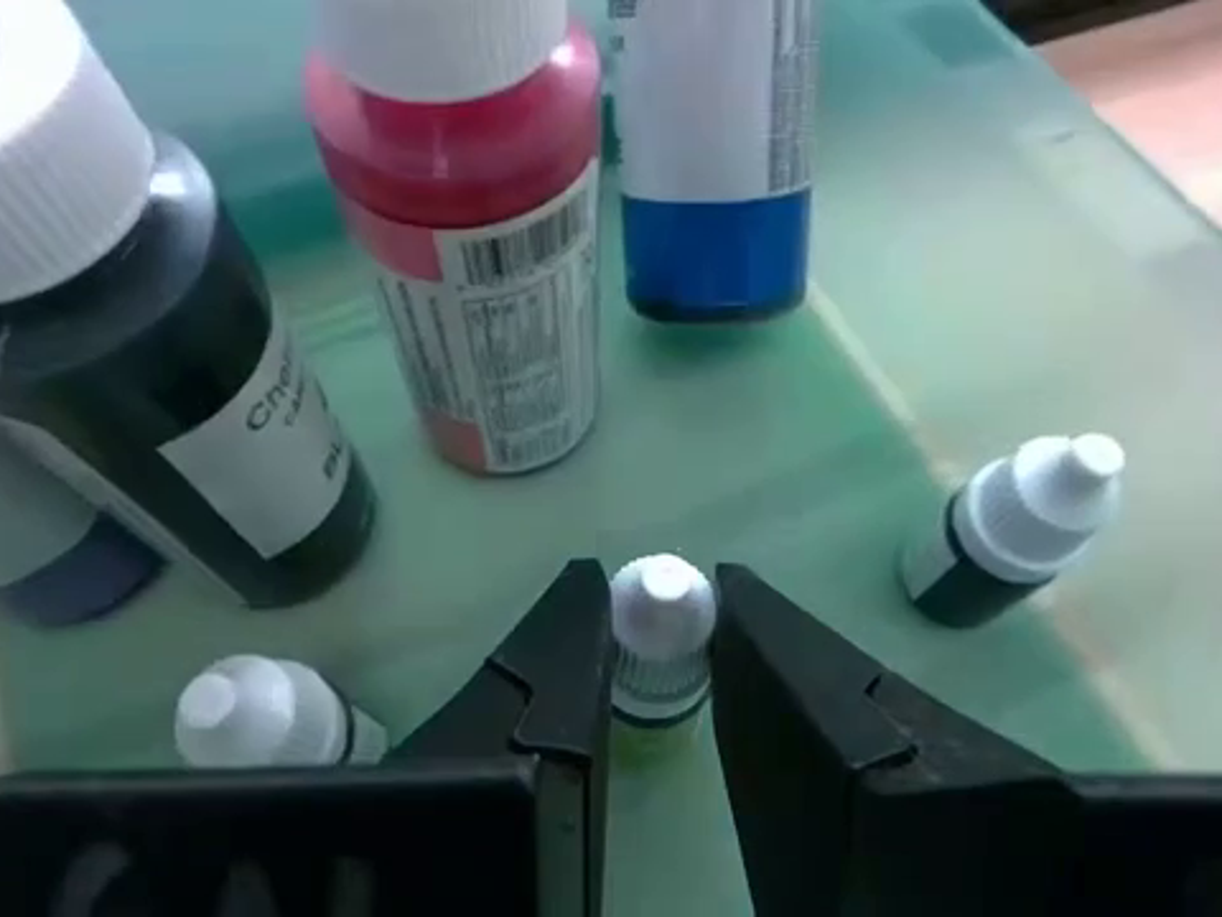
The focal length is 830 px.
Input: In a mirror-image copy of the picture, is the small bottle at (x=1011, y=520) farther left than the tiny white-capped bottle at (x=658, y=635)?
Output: yes
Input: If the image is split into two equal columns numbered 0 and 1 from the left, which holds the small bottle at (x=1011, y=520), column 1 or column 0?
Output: column 1
